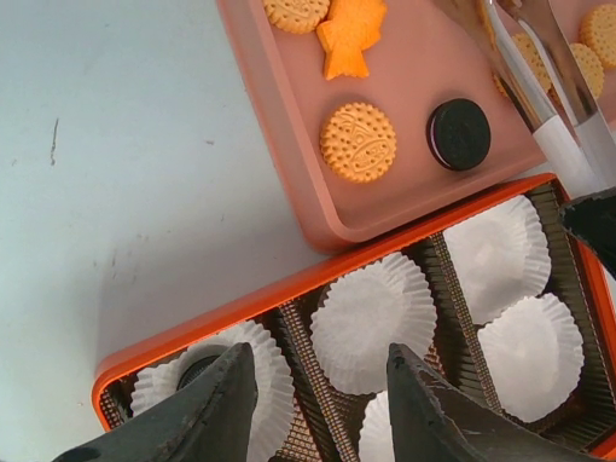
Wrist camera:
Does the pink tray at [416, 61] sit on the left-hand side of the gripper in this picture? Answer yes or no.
No
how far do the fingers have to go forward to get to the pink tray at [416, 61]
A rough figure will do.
25 cm or so.
